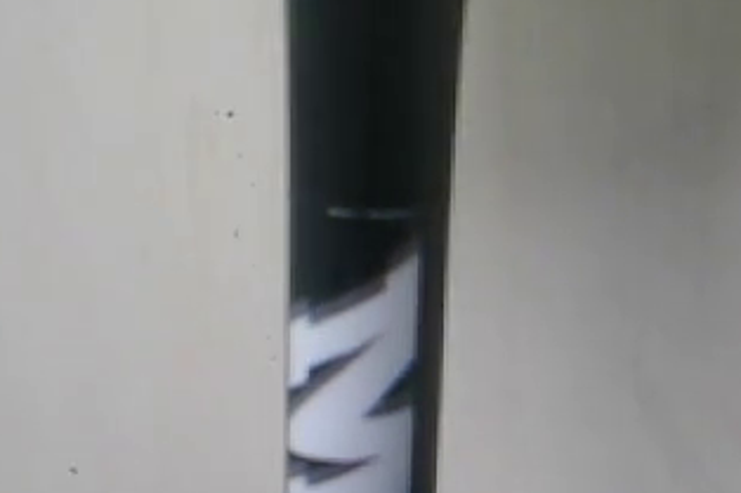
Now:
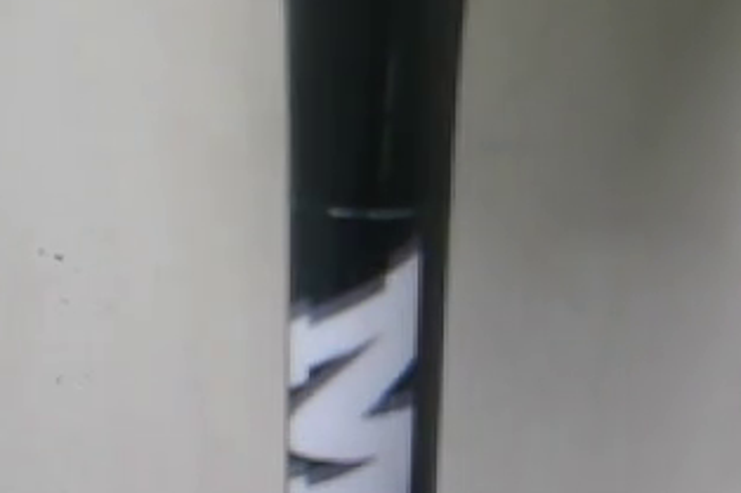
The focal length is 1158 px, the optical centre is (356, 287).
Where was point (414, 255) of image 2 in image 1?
moved
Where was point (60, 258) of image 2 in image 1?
[227, 119]
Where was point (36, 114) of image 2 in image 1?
out of view
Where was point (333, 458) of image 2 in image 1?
moved
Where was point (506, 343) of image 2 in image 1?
[624, 104]
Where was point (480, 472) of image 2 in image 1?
[612, 245]
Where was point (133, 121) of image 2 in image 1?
out of view
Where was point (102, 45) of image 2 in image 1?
out of view
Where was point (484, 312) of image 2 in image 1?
[601, 77]
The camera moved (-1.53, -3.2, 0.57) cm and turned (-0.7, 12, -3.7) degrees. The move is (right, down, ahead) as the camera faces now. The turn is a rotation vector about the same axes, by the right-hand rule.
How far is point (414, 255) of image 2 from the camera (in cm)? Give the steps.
Same point in image 1: it moved, so can't triangulate
Depth ≈ 9.3 cm
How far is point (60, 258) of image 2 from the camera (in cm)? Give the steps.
Same point in image 1: (227, 119)
Lens distortion: small
Without the rotation = (227, 119) rotated by (0.7, -12, 3.7) degrees = (-16, 80)
Disparity in y = 80 − 258 = -178 px
Pixels from centre = 80 − 287 = -207 px
Depth = (focal length × move down − pixels from centre × move ahead) ÷ disparity = (1158 × (-3.2) − (-207) × 0.57) ÷ (-178) = (-3705.6 − (-117.99)) ÷ (-178) = -3587.61 ÷ (-178) = 20.2 cm
